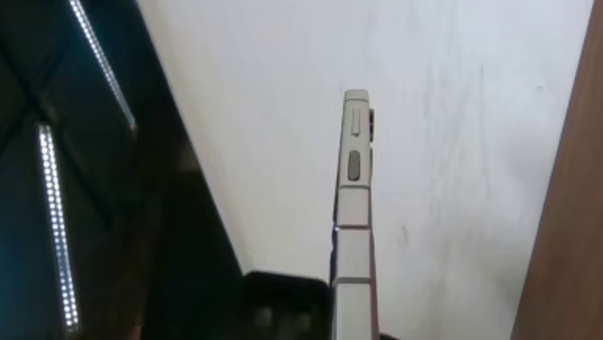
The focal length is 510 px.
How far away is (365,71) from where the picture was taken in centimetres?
47.4

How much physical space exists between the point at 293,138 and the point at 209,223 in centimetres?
18.6

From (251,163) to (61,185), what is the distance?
0.749 ft

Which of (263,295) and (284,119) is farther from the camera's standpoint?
(284,119)

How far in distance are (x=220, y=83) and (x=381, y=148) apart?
0.17 m

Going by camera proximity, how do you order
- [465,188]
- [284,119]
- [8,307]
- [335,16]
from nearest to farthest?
[335,16]
[284,119]
[465,188]
[8,307]

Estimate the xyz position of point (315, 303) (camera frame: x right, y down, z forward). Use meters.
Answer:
(0.007, 0.063, 0.238)

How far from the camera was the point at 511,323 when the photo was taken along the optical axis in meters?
0.76

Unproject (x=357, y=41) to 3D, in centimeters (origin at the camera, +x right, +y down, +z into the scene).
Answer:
(5.1, -11.3, 45.4)

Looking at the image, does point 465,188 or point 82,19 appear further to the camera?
point 465,188

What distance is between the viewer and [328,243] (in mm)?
626

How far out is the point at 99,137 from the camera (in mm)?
563

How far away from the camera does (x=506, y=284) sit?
0.69 m

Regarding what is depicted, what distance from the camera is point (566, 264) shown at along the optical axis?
54.1 centimetres

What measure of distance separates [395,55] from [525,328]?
1.566 ft

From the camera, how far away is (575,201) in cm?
50.3

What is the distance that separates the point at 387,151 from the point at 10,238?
1.574ft

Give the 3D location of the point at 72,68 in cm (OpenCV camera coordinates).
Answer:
(-21.2, -9.4, 51.3)

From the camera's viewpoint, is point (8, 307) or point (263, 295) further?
point (8, 307)

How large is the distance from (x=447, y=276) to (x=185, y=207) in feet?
1.17

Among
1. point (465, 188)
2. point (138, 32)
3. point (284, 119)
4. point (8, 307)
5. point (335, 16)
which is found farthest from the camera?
point (8, 307)

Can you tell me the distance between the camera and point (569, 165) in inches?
19.99

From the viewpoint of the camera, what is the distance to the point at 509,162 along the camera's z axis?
54.6cm
